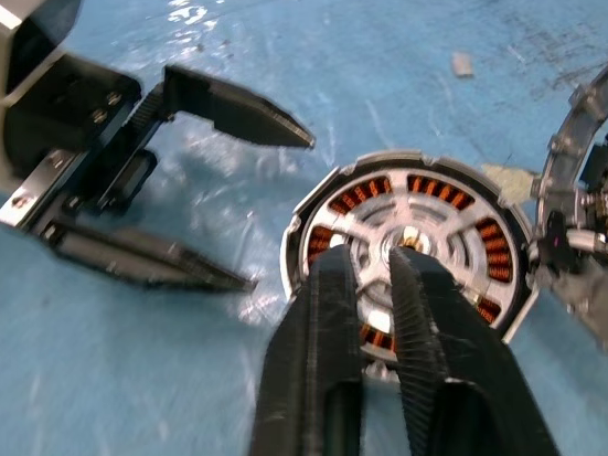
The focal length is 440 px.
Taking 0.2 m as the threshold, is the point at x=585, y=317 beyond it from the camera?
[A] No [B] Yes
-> [A]
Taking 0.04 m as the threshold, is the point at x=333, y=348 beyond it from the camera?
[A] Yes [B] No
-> [A]
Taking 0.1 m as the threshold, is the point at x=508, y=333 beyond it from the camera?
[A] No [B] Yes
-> [B]
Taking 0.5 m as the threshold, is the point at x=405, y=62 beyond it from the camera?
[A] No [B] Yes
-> [A]
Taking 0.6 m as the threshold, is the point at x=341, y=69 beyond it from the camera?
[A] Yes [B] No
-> [B]
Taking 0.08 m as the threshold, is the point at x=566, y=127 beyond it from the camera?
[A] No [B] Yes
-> [B]
